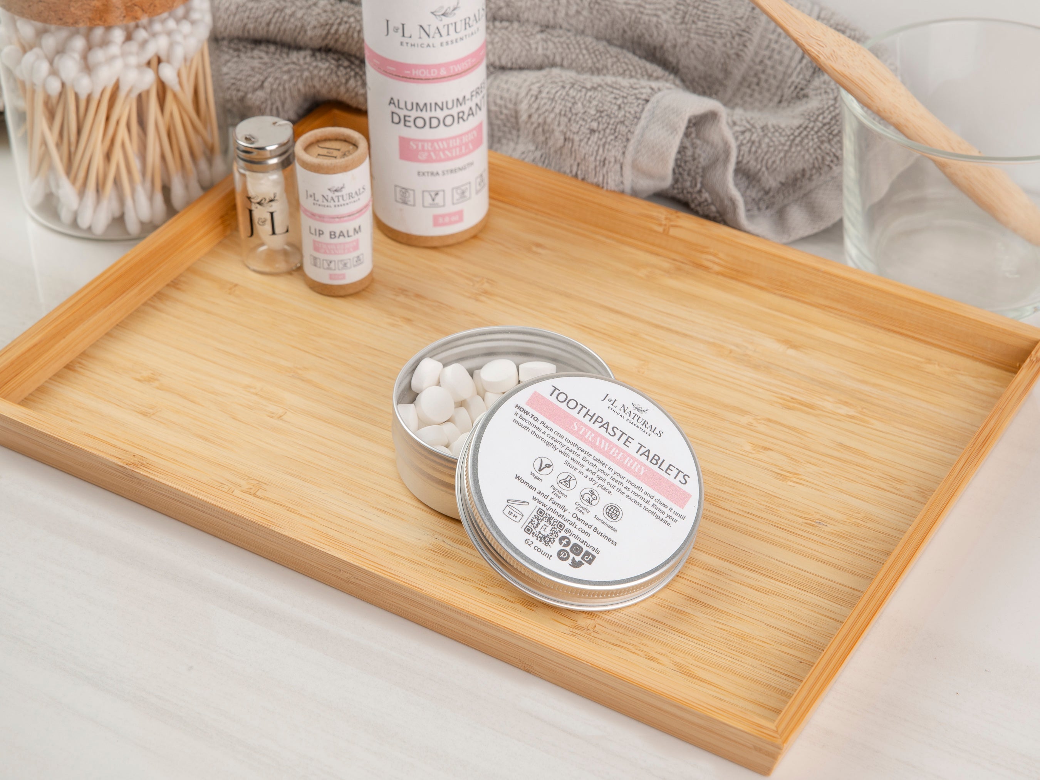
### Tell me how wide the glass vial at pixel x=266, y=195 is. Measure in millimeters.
I'd estimate 19mm.

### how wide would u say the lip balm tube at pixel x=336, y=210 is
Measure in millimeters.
Around 22mm, I'd say.

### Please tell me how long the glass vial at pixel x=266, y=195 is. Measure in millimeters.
It comes to about 49mm.

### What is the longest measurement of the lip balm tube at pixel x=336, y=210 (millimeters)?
It comes to about 52mm.

